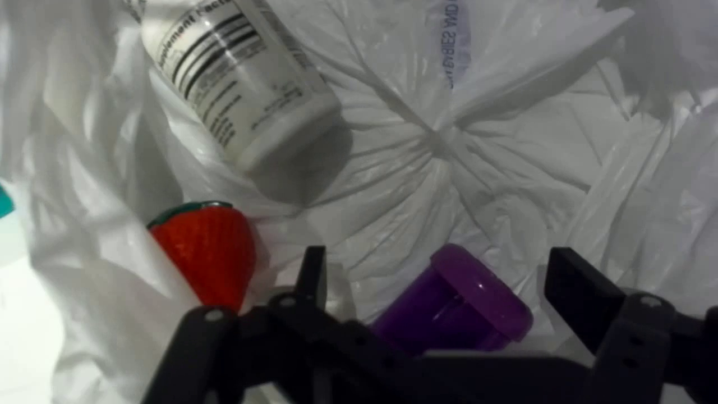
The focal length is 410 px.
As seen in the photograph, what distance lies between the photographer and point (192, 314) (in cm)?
10.7

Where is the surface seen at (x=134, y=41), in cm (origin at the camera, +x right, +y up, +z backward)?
(-8.3, 6.0, -15.2)

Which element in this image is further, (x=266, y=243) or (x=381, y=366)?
(x=266, y=243)

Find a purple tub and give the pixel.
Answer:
(449, 308)

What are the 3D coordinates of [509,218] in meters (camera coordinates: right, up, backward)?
(0.063, -0.006, -0.175)

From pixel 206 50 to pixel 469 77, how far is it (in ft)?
0.329

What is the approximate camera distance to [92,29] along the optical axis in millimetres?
137

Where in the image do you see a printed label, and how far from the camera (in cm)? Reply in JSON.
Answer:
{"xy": [242, 85], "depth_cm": 13.1}

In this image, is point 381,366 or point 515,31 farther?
point 515,31

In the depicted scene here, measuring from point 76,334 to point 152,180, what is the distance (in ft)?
0.221

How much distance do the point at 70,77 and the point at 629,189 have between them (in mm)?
203

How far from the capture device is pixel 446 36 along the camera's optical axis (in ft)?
0.543

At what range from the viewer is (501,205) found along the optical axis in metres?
0.175

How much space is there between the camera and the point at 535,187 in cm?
17.2

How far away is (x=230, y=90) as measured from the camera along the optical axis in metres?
0.133

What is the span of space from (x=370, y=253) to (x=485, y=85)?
3.37 inches

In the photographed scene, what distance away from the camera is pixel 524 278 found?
0.176 meters

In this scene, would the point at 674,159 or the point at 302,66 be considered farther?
the point at 674,159

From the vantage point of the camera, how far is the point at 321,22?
0.170 m
